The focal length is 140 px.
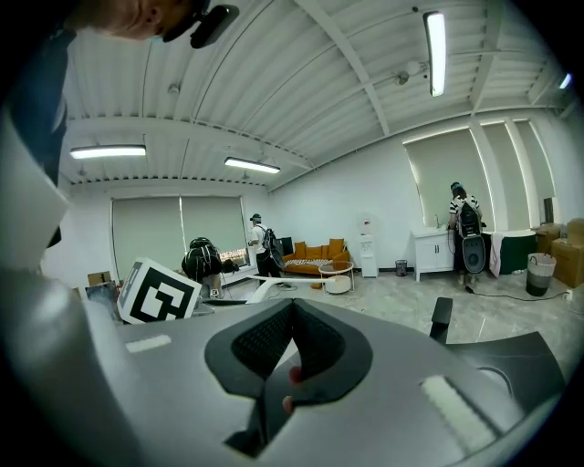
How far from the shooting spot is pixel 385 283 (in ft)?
6.44

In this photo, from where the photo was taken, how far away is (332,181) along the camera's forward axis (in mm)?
2946

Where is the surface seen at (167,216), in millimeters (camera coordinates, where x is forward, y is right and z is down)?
(2454, -2915, -338)

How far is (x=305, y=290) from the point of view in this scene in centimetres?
241.9

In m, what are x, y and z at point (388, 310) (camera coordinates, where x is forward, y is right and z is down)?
(1.318, 1.106, 0.944)

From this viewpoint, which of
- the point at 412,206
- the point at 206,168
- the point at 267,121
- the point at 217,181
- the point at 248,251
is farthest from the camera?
the point at 248,251

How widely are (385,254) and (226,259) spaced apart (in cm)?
374.3

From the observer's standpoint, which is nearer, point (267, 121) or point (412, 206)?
point (267, 121)

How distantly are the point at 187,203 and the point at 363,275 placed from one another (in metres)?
4.24

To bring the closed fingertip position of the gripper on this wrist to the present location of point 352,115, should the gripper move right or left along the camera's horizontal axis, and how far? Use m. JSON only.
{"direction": "right", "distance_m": 0.894}

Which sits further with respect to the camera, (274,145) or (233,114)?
(274,145)

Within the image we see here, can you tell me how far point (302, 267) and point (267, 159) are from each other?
249.6 cm

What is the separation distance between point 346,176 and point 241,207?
9.625 ft

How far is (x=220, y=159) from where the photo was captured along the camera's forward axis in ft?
7.54

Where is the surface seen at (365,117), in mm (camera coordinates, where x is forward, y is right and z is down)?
(1680, 1124, -1835)

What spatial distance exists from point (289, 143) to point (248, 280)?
3355mm

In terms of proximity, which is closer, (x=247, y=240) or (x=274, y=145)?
(x=274, y=145)

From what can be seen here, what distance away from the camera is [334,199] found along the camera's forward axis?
2.97 metres

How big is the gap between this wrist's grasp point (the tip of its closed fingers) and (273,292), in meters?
2.74

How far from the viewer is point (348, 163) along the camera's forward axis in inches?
104.41

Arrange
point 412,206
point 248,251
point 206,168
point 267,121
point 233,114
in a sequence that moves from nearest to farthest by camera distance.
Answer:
1. point 233,114
2. point 267,121
3. point 412,206
4. point 206,168
5. point 248,251

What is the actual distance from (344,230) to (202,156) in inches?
125.87

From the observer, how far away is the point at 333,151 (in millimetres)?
2642

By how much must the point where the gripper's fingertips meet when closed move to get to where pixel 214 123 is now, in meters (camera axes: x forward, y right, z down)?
(1.313, -1.084, -1.518)

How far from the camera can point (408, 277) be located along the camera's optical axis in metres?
1.88

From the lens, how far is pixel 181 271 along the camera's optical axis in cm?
257.7

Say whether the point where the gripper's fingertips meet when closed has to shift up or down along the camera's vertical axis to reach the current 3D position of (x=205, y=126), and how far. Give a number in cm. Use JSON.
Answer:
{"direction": "up", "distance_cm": 149.0}
